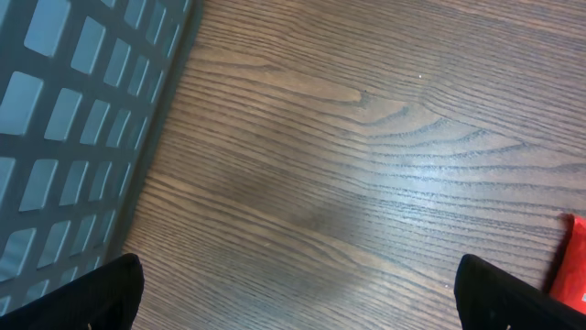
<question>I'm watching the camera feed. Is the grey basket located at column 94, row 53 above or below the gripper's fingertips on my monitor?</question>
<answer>Above.</answer>
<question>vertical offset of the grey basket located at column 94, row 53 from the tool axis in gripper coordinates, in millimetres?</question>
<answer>57 millimetres up.</answer>
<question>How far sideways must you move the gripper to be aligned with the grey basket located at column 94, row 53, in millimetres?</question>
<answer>102 millimetres left.</answer>
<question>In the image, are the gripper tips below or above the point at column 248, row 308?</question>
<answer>Above.</answer>
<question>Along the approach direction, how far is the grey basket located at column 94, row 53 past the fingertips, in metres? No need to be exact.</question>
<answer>0.09 metres.</answer>
